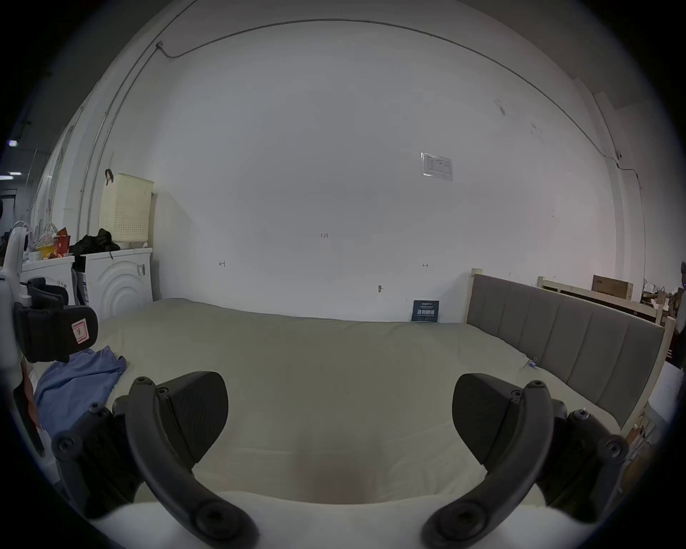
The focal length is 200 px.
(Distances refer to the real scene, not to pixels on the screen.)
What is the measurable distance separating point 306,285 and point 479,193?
50.79 inches

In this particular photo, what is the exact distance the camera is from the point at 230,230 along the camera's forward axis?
1.103m

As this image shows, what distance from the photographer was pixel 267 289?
3.757ft

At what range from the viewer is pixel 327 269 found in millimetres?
1140

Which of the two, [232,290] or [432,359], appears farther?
[232,290]

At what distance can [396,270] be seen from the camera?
1152 mm

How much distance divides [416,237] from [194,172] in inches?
60.41

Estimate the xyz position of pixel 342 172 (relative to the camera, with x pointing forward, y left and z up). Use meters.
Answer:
(1.075, 0.006, 0.590)

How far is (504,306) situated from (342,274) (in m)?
0.876

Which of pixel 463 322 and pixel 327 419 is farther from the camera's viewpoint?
pixel 463 322

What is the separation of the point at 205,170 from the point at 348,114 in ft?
3.280

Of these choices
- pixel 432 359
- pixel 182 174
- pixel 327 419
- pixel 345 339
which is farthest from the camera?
pixel 182 174

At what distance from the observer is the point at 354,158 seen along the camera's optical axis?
1064 millimetres

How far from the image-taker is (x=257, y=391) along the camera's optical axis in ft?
1.488

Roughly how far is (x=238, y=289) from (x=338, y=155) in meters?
1.005

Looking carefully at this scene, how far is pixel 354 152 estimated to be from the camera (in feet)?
3.477

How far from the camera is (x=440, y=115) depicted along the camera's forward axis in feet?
3.362

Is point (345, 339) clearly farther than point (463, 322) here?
No

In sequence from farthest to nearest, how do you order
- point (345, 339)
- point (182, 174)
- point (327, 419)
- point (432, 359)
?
point (182, 174) > point (345, 339) > point (432, 359) > point (327, 419)

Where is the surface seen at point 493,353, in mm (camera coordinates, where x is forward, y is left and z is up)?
(640, -613, -320)

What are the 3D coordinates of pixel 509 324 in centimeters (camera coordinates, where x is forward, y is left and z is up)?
(70.9, -76.3, -22.4)

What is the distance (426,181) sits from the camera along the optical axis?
1091mm

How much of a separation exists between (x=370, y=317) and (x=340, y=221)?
1.904 ft
